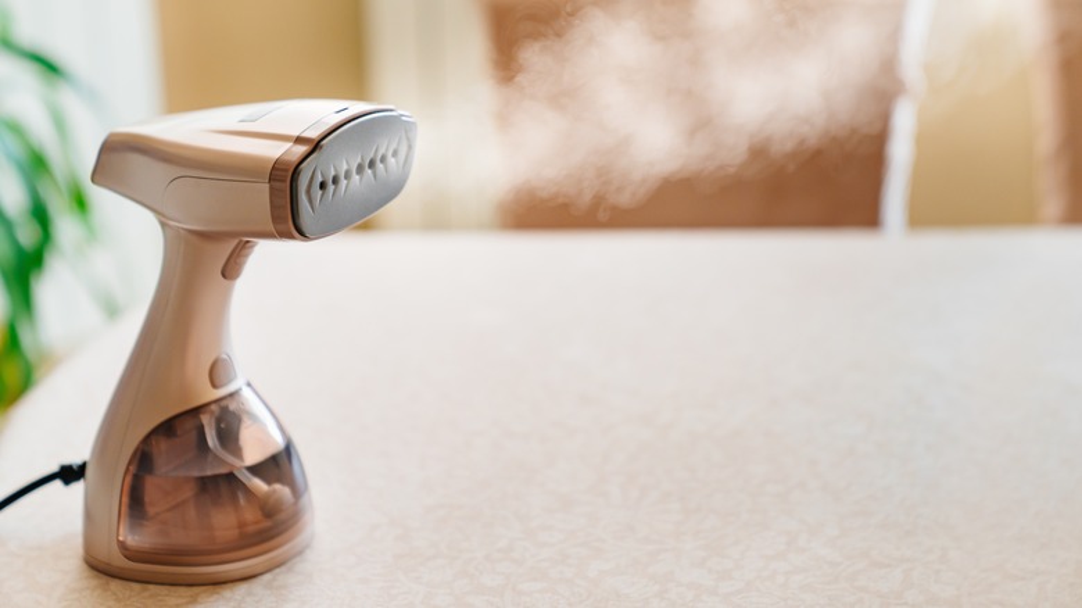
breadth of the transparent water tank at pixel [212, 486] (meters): 0.105
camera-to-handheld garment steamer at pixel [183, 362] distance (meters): 0.987
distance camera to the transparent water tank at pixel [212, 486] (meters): 0.979
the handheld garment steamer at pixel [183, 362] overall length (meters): 0.264
